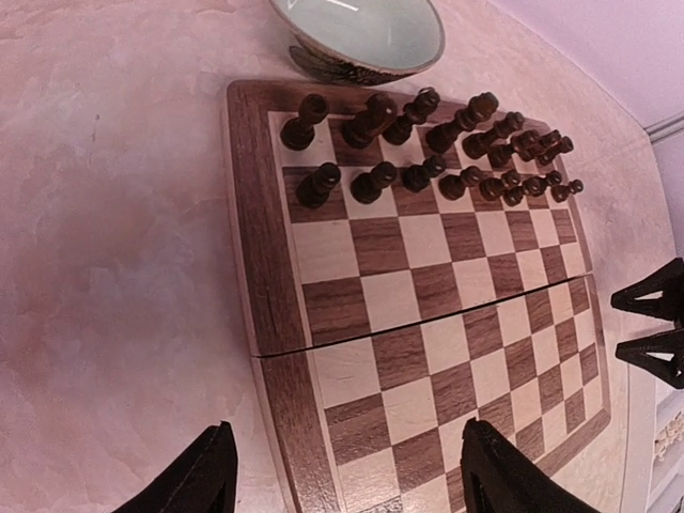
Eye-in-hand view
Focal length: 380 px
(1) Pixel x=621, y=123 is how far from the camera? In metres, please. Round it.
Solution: 0.49 metres.
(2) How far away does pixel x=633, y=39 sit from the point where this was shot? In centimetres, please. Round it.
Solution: 40 centimetres.
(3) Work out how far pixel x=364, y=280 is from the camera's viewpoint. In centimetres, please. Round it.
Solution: 19 centimetres.
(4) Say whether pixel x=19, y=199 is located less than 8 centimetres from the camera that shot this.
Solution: No.
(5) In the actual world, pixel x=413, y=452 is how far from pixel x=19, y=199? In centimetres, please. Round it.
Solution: 24 centimetres.
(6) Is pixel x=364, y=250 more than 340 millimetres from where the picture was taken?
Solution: No.
